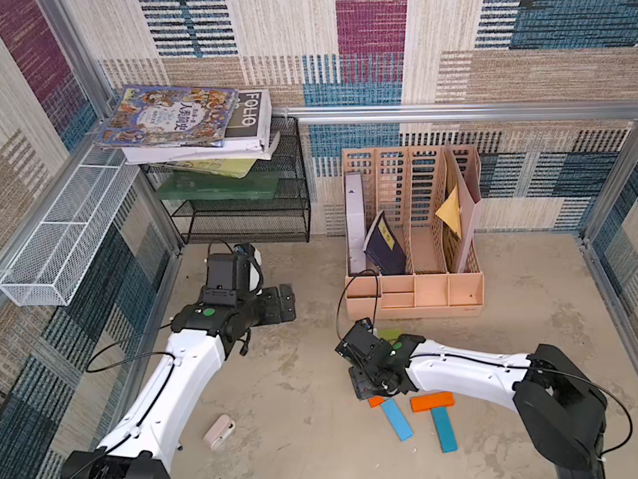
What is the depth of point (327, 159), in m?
1.076
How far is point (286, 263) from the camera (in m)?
1.181
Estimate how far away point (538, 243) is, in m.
1.223
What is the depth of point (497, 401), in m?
0.566
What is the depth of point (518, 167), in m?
1.111
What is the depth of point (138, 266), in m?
1.084
